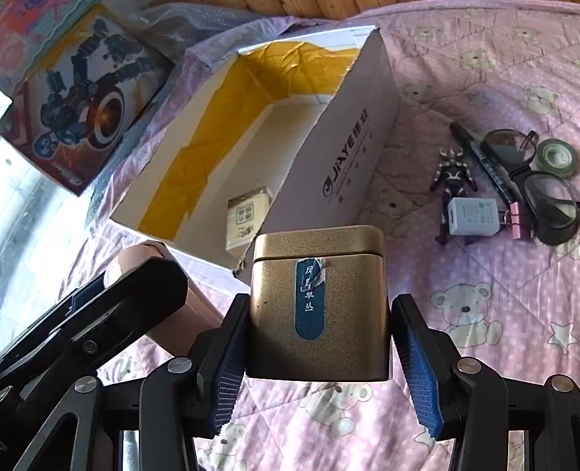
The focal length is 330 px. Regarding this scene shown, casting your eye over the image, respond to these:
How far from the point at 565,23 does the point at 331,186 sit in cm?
54.0

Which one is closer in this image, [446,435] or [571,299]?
[446,435]

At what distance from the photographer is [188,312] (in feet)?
0.370

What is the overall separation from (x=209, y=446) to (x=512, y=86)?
0.547 metres

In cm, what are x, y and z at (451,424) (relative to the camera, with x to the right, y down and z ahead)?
(3.6, 4.5, 6.1)

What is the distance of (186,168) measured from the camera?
1.369 ft

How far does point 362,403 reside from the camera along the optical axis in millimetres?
242

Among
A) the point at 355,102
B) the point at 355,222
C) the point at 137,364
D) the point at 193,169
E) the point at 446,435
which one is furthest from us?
the point at 193,169

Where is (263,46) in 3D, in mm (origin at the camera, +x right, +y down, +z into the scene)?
(-42, -261, 405)

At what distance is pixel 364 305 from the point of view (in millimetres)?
97

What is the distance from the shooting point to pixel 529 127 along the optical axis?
11.15 inches

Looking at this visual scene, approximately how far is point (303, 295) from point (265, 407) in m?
0.225

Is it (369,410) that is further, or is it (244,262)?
(369,410)

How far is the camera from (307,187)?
0.831 feet

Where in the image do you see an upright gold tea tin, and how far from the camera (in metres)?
(320, 306), 0.101 metres

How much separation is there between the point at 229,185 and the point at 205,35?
539mm

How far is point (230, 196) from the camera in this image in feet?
1.466

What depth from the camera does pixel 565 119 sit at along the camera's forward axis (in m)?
0.267
